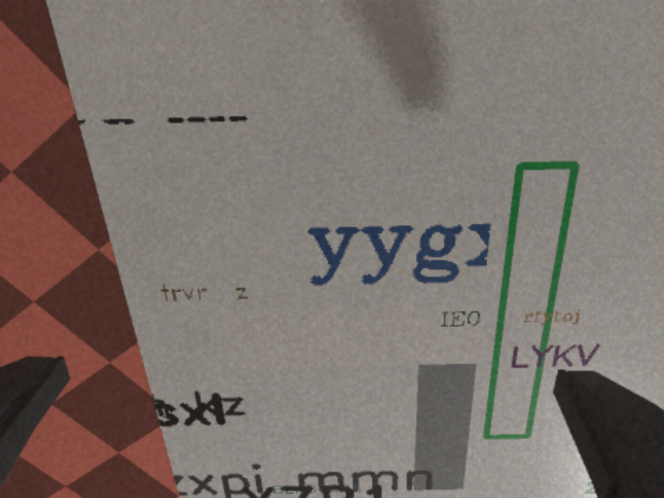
Quick one: gripper-relative move to the sheet of paper at column 444, row 230, all three components? Reply in plain English.
Answer: The displacement from the fingertips to the sheet of paper at column 444, row 230 in the end-effector frame is 0.029 m to the right, 0.021 m up and 0.026 m forward.
how much do i slide the jaws over and up or down so they're lined up on the surface at column 555, row 137
Reply in plain English.
Answer: Centering the claw on the surface at column 555, row 137 means moving it 0.051 m to the right and 0.042 m up.
Need the vertical delta between the gripper's pointing axis and the surface at column 400, row 394 in tool coordinates. Reply in plain English.
Answer: According to the wrist camera, the surface at column 400, row 394 sits relative to the claw's center line at 0.030 m down.
need to line the fingers up with the surface at column 400, row 394, which way, left or right? Reply in plain English.
Answer: With the gripper as reference, the surface at column 400, row 394 sits to the right.
With 0.01 m more along my pointing direction, would I still be short of the surface at column 555, row 137?
Answer: yes
find the forward offset of the surface at column 400, row 394 from the fingertips along the gripper's pointing direction
Reply in plain English.
Answer: Only counting the approach direction, the surface at column 400, row 394 is forward of the fingertip plane by 0.027 m.
